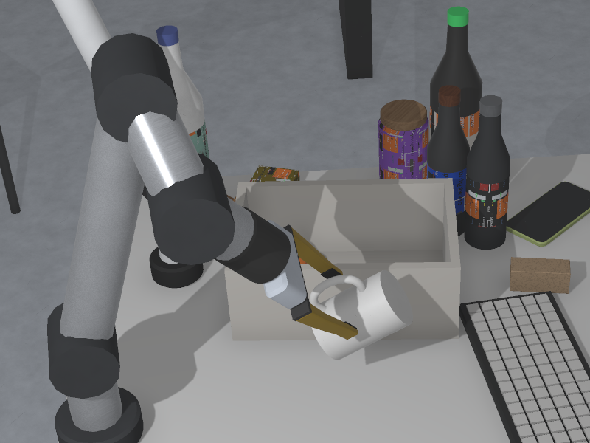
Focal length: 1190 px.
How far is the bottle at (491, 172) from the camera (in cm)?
163.3
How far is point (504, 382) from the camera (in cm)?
148.0
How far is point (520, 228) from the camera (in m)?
1.75
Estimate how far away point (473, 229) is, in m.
1.71
